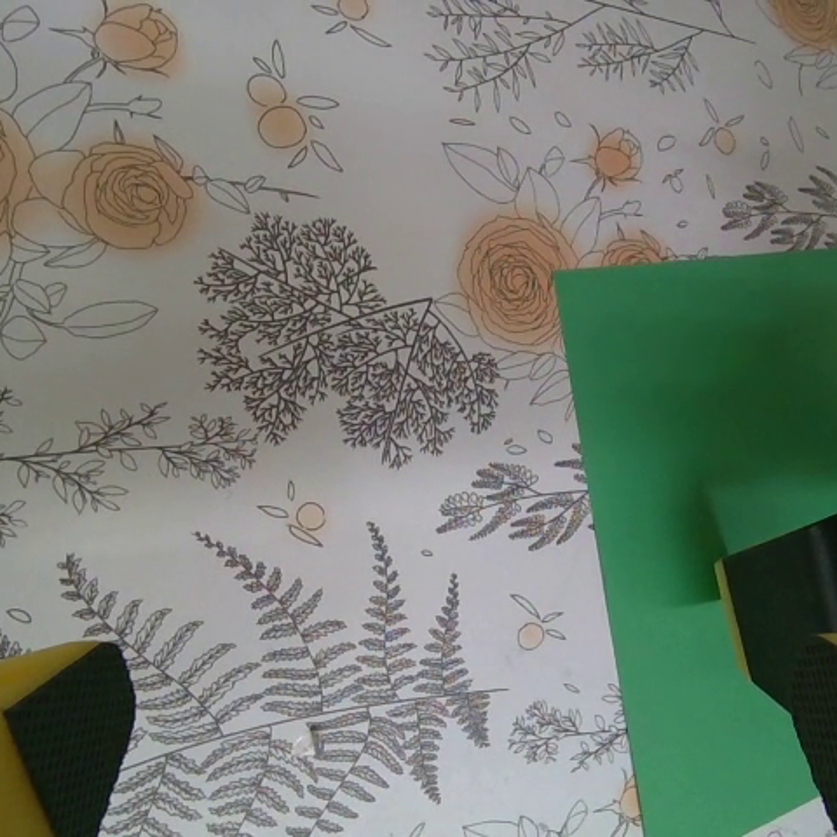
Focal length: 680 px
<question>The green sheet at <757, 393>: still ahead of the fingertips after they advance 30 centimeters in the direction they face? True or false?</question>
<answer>false</answer>
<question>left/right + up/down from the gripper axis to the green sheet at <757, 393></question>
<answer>The gripper should go 0.105 meters right and 0.022 meters down.</answer>
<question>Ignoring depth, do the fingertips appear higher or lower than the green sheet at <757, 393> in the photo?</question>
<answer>In the photo, the fingertips appear lower than the green sheet at <757, 393>.</answer>
